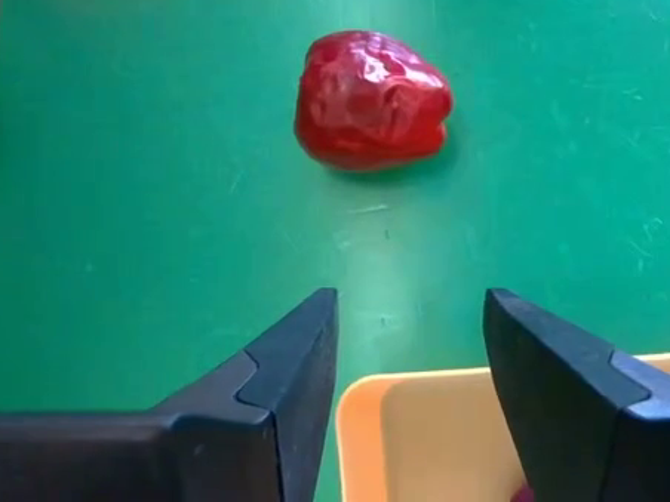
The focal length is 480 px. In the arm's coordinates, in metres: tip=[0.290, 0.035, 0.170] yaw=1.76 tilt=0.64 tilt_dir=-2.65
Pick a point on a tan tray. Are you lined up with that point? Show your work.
Tan tray: at (424, 440)
Spot straight below the gripper: (466, 343)
Gap right in the picture ≈ -0.024 m
Gap up in the picture ≈ -0.052 m
Picture right, in the arm's axes = (cos(yaw), sin(yaw)) = (cos(1.76), sin(1.76)) = (-0.188, 0.982)
Picture up, in the arm's axes = (-sin(yaw), cos(yaw)) = (-0.982, -0.188)
Move = gap right × picture right + gap up × picture up = -0.024 × (-0.188, 0.982) + (-0.052) × (-0.982, -0.188) = (0.056, -0.014) m
New position = tip + move = (0.290, 0.035) + (0.056, -0.014) = (0.346, 0.021) m
Distance to move = √(0.056² + (-0.014)²) = 0.058 m
Lined up (within 0.02 m)? 0.058 ≥ 0.02, so no
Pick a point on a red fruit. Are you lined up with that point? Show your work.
Red fruit: at (374, 99)
Spot straight below the gripper: (466, 343)
Gap right in the picture ≈ -0.036 m
Gap up in the picture ≈ 0.116 m
Picture right, in the arm's axes = (cos(yaw), sin(yaw)) = (cos(1.76), sin(1.76)) = (-0.188, 0.982)
Picture up, in the arm's axes = (-sin(yaw), cos(yaw)) = (-0.982, -0.188)
Move = gap right × picture right + gap up × picture up = -0.036 × (-0.188, 0.982) + 0.116 × (-0.982, -0.188) = (-0.107, -0.057) m
New position = tip + move = (0.290, 0.035) + (-0.107, -0.057) = (0.183, -0.022) m
Distance to move = √((-0.107)² + (-0.057)²) = 0.121 m
Lined up (within 0.02 m)? 0.121 ≥ 0.02, so no
